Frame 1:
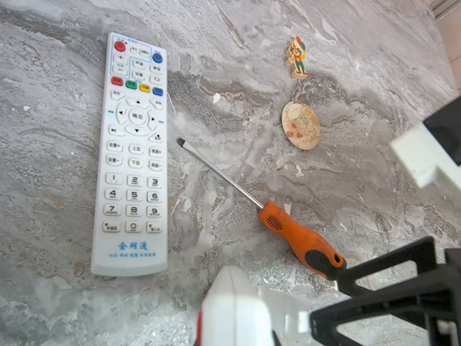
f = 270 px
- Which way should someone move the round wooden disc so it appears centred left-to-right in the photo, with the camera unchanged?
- Left.
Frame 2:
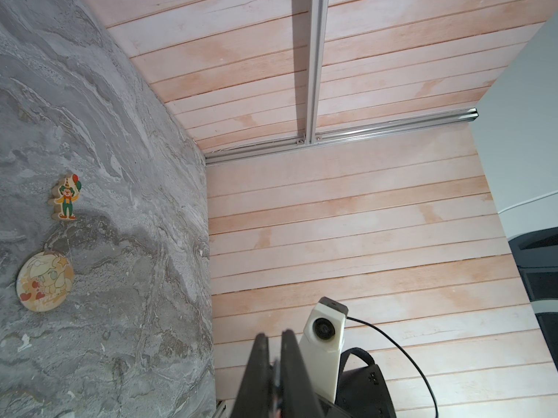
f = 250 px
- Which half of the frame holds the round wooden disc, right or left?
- Left.
